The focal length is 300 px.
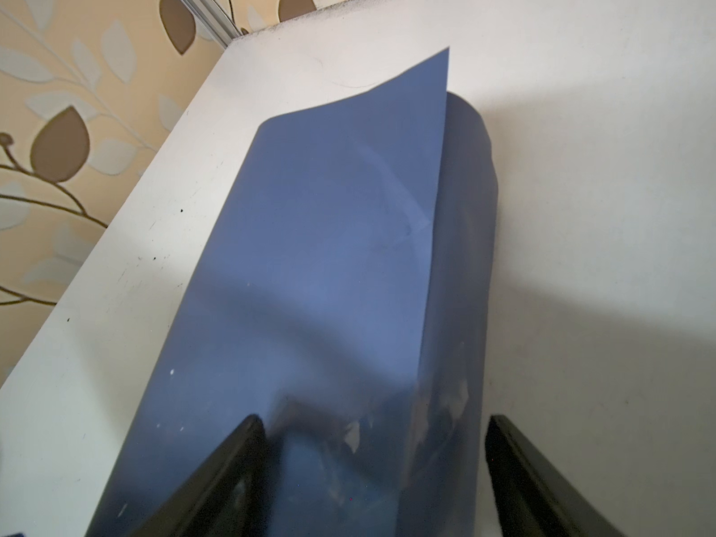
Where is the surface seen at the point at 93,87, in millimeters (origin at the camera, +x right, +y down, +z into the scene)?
(-412, -266, 493)

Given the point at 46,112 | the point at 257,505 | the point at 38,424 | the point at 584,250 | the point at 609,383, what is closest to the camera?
the point at 257,505

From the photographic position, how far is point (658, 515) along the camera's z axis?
0.095 m

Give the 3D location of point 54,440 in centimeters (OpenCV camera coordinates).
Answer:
(-29.5, 15.7, 31.8)

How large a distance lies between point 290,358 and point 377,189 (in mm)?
65

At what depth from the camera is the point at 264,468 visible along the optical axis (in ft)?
0.317

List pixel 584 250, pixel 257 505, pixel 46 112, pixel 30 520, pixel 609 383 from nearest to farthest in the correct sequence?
1. pixel 257 505
2. pixel 609 383
3. pixel 584 250
4. pixel 30 520
5. pixel 46 112

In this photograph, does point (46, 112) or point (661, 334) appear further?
point (46, 112)

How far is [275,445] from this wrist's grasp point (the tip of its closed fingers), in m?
0.031

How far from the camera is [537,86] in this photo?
0.181 m

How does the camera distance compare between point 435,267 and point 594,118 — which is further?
point 594,118

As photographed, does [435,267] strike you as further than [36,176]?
No

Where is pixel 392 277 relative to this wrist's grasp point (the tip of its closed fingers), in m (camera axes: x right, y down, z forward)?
(0.006, -0.046, 0.002)

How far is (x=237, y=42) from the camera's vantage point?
0.537 metres

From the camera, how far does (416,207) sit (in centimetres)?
10.1

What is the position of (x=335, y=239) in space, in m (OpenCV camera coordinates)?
(-0.008, -0.011, 0.115)

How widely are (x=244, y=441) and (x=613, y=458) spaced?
12.8cm

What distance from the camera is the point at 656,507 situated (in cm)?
9.6

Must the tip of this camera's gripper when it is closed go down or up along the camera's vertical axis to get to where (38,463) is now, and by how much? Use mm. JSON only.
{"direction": "down", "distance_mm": 128}

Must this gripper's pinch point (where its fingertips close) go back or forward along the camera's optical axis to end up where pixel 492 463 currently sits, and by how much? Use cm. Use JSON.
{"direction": "back", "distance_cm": 2.4}

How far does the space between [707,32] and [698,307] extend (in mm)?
141

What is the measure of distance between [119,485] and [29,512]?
291 mm

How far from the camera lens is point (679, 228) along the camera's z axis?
11.8 cm

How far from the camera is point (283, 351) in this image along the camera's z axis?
109 millimetres

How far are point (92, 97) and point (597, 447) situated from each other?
2.330 ft

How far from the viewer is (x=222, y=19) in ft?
1.837

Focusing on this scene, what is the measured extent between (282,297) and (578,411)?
0.125 m
